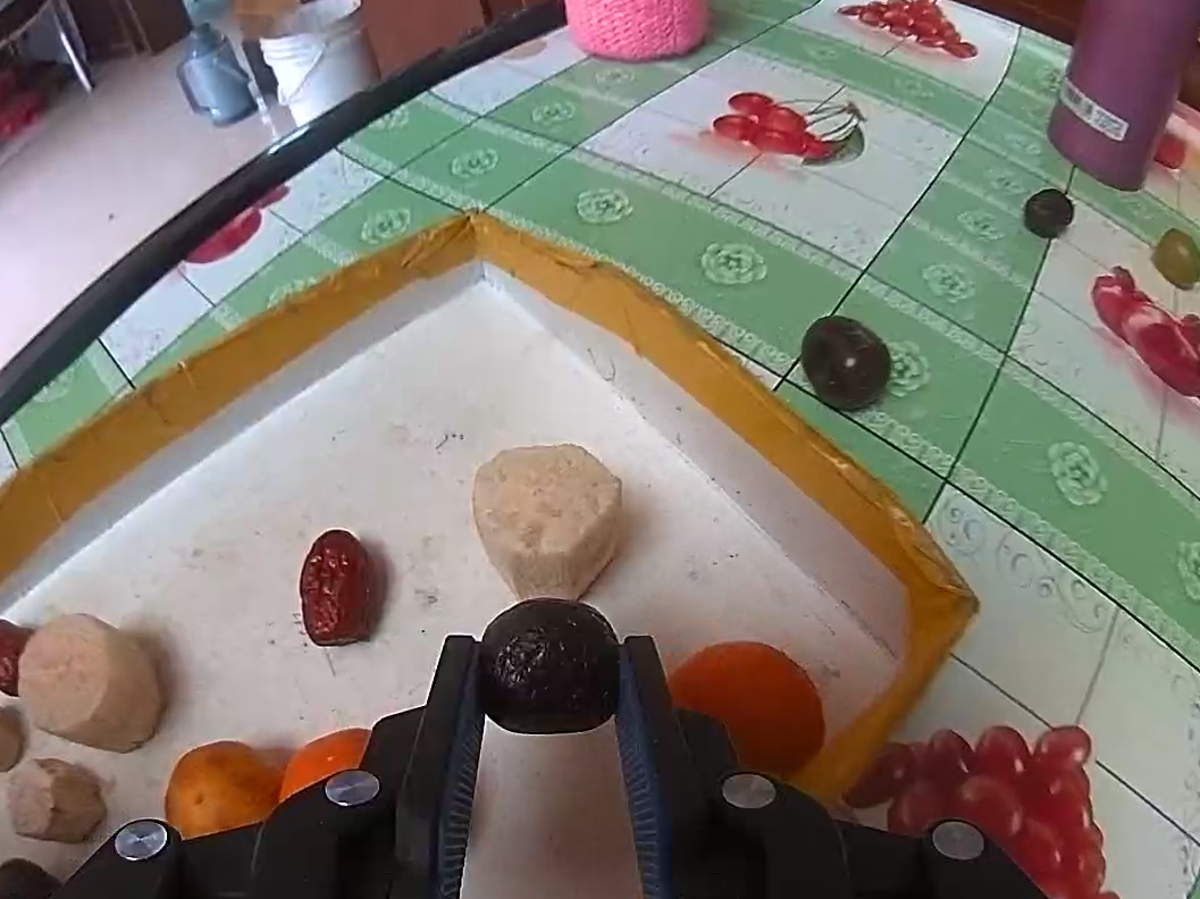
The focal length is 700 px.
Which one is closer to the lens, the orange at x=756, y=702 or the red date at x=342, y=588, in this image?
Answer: It's the orange.
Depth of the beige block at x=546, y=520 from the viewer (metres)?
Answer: The camera is 0.149 m from the beige block at x=546, y=520.
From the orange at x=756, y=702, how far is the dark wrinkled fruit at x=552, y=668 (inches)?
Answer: My estimate is 1.7 in.
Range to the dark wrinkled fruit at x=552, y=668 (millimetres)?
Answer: I'd estimate 115 mm.
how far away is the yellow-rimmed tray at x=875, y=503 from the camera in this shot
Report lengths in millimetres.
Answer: 129 mm.
